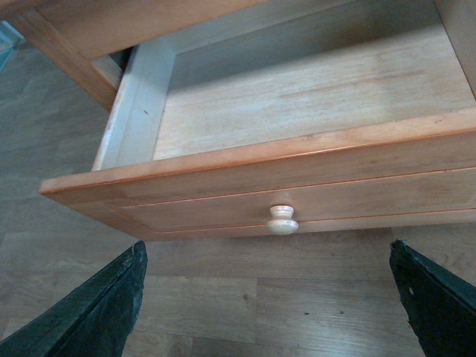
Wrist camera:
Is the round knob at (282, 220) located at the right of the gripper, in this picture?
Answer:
yes
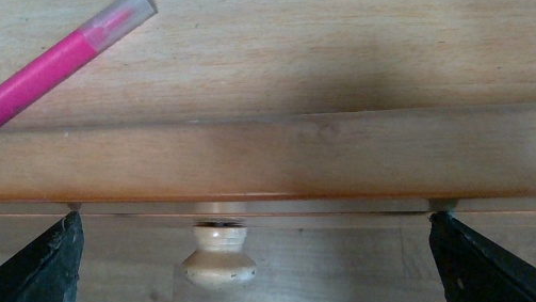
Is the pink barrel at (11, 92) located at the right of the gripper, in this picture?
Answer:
no
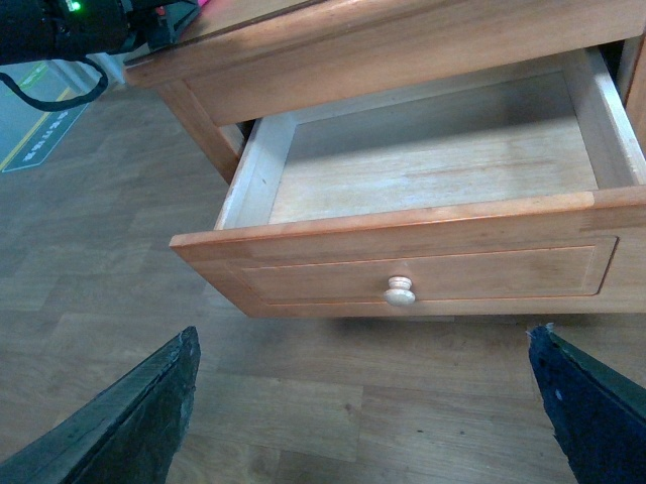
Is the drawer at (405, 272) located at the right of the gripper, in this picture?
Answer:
yes
